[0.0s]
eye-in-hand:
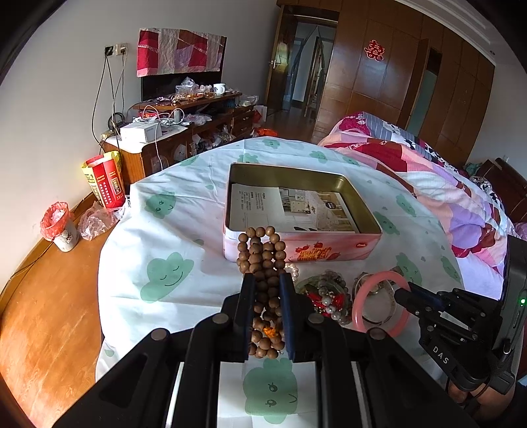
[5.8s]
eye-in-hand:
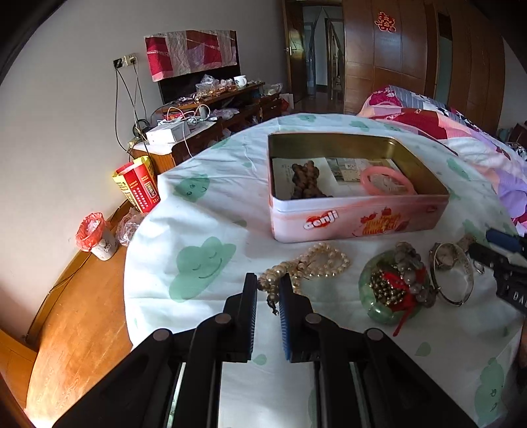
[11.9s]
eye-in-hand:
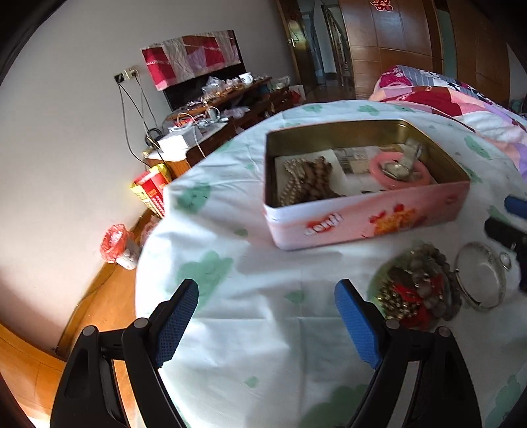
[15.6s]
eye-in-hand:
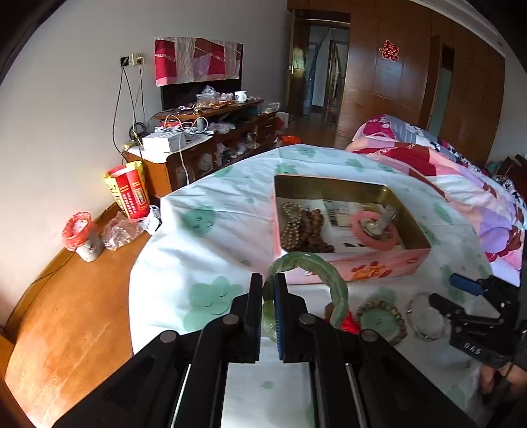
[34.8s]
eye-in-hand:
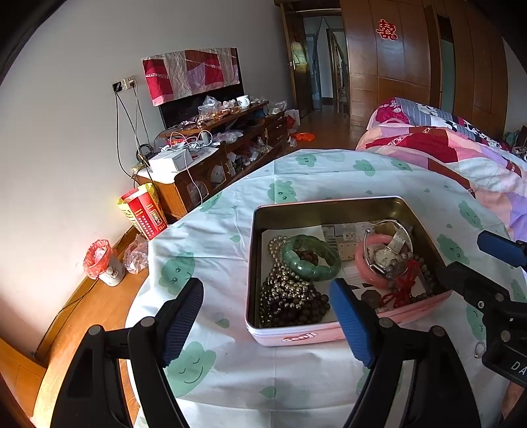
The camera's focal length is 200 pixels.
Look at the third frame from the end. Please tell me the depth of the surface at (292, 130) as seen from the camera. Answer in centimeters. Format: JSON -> {"estimate_cm": 23.8}
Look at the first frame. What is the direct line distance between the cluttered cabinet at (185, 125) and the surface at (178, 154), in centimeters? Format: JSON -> {"estimate_cm": 20.1}
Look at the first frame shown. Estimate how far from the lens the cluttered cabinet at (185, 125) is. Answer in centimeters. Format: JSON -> {"estimate_cm": 110.3}
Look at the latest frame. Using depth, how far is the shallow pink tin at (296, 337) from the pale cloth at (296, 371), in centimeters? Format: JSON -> {"estimate_cm": 3.7}
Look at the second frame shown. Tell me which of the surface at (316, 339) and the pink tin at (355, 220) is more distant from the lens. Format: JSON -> {"estimate": "pink tin at (355, 220)"}
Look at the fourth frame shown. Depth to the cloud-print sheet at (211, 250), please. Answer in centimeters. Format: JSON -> {"estimate_cm": 21.6}
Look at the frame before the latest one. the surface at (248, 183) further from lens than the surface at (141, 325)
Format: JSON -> {"estimate": true}
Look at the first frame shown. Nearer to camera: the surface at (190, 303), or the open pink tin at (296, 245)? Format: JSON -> {"estimate": "surface at (190, 303)"}
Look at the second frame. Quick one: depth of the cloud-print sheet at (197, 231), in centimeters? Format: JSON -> {"estimate_cm": 18.3}
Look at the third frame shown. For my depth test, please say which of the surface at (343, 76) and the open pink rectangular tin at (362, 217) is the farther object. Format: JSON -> {"estimate": "surface at (343, 76)"}
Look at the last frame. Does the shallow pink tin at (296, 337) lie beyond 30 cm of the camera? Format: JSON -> {"estimate": false}
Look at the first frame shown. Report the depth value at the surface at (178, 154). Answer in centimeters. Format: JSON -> {"estimate_cm": 120.6}
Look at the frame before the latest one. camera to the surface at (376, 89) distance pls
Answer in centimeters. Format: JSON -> {"estimate_cm": 207.5}
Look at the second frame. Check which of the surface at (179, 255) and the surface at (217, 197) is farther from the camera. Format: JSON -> {"estimate": "surface at (217, 197)"}
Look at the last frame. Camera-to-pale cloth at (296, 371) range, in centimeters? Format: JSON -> {"estimate_cm": 14.1}
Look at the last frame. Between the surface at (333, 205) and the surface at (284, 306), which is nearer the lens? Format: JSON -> {"estimate": "surface at (284, 306)"}
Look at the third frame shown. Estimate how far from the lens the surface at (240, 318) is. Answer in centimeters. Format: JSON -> {"estimate_cm": 12.7}
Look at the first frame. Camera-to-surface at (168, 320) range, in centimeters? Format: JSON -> {"estimate_cm": 15.3}
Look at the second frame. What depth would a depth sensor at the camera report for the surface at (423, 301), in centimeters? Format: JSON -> {"estimate_cm": 10.4}
